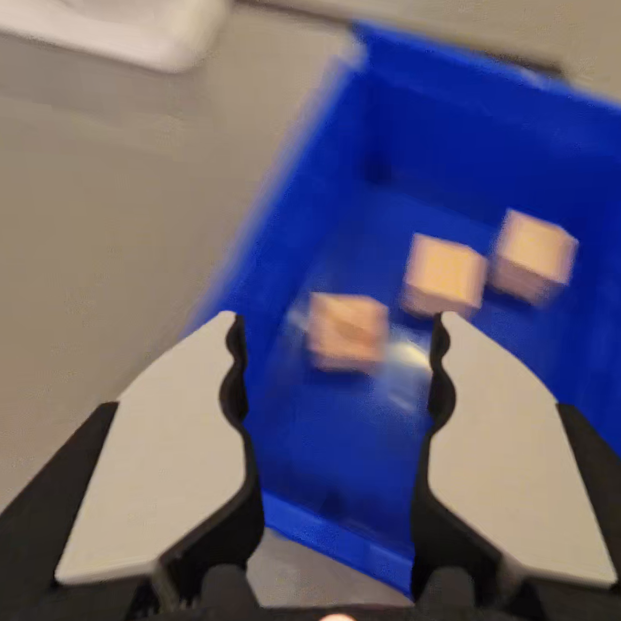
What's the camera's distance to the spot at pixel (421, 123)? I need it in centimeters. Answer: About 31.3 centimetres
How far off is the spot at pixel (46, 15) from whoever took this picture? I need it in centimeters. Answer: About 44.0 centimetres
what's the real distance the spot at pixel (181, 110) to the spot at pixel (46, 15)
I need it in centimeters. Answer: About 16.6 centimetres
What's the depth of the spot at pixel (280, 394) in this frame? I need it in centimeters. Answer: About 29.4 centimetres
